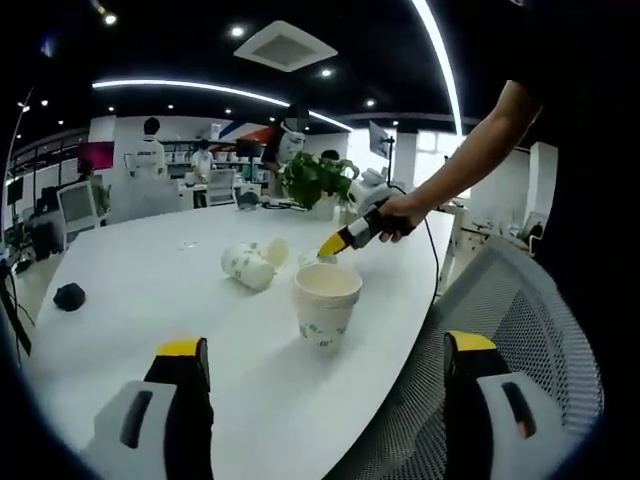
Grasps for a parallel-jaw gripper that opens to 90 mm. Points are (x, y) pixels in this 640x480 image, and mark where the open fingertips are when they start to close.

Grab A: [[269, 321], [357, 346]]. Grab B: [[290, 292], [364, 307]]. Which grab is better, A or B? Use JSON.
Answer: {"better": "B", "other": "misses"}

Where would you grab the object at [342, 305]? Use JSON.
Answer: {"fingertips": [[285, 296], [365, 303]]}

